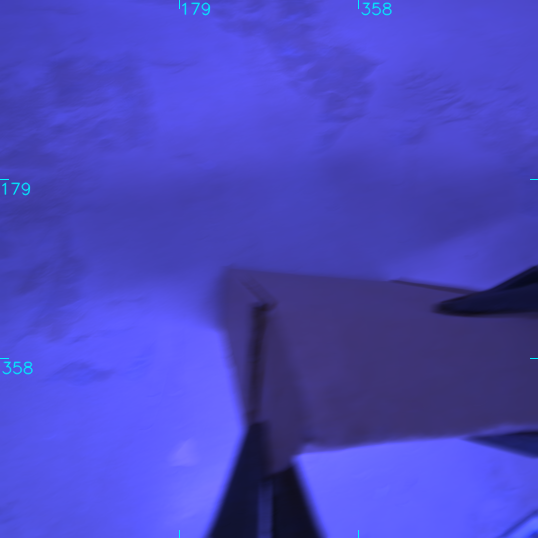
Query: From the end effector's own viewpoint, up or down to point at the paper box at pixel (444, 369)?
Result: up
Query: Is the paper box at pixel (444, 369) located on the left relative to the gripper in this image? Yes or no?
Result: No
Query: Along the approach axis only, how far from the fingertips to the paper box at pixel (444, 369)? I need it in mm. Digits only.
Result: 7
